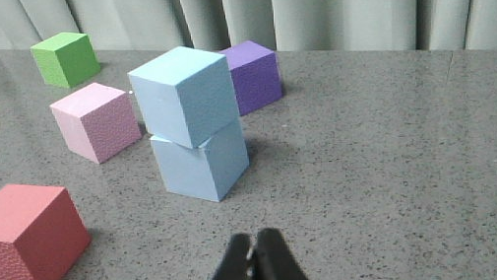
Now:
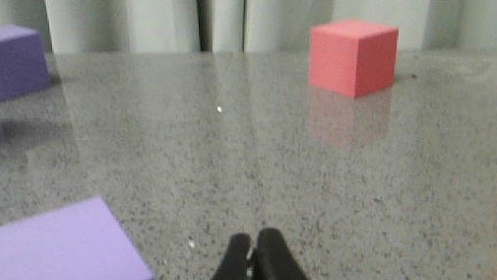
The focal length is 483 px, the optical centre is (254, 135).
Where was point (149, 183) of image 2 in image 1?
[380, 232]
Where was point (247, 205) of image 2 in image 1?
[478, 276]
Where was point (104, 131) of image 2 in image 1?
[334, 160]
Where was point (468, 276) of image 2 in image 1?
out of view
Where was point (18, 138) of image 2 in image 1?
[264, 162]
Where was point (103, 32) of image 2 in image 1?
[320, 27]
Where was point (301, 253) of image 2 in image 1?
out of view
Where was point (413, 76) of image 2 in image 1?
out of view
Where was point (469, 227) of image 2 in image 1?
out of view
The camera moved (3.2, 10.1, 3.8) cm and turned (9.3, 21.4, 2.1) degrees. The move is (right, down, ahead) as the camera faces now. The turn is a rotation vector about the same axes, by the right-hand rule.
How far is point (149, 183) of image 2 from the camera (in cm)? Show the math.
In image 1: (380, 232)
Lens distortion: small
With the camera's turn undone = (380, 232) rotated by (-9.3, -21.4, -2.1) degrees = (203, 312)
Shift in y = 312 - 183 = 129 px
Pixels from centre = 312 - 135 = 177 px
Depth = (focal length * move down - pixels from centre * move ahead) / shift = (483 * 10.1 - 177 * 3.8) / 129 = (4878.3 - 672.6) / 129 = 4205.7 / 129 = 32.6 cm
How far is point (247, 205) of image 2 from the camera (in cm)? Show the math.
In image 1: (478, 276)
Lens distortion: small
With the camera's turn undone = (478, 276) rotated by (-9.3, -21.4, -2.1) degrees = (296, 343)
Shift in y = 343 - 205 = 138 px
Pixels from centre = 343 - 135 = 208 px
Depth = (focal length * move down - pixels from centre * move ahead) / shift = (483 * 10.1 - 208 * 3.8) / 138 = (4878.3 - 790.4) / 138 = 4087.9 / 138 = 29.6 cm
